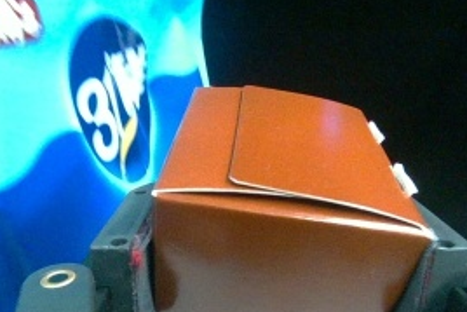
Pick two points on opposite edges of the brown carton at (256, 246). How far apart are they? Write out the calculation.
Physical size ≈ 5.4 cm
Opposite edges: (155, 246), (426, 246)
Size in the image = 426 − 155 = 271 px
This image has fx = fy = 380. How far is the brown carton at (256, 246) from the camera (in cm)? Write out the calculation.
Distance from the camera = focal length × physical size ÷ size in the image = 380 × 5.4 ÷ 271 = 7.6 cm
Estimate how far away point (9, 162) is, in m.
0.10
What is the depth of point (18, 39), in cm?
9.6
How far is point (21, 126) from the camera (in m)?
0.10
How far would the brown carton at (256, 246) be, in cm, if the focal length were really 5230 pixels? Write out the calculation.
Distance from the camera = focal length × physical size ÷ size in the image = 5230 × 5.4 ÷ 271 = 104.2 cm
